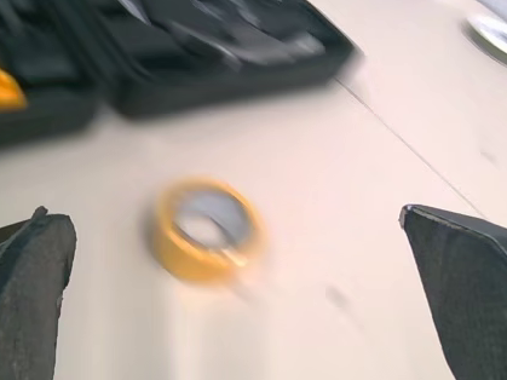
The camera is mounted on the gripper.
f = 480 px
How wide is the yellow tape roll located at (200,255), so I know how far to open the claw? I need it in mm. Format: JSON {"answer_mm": 48}
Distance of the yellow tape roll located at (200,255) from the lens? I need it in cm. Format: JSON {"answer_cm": 19.7}
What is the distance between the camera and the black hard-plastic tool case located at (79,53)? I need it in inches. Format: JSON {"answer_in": 9.6}
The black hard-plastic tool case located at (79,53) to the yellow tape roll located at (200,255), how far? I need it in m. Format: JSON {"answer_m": 0.121}
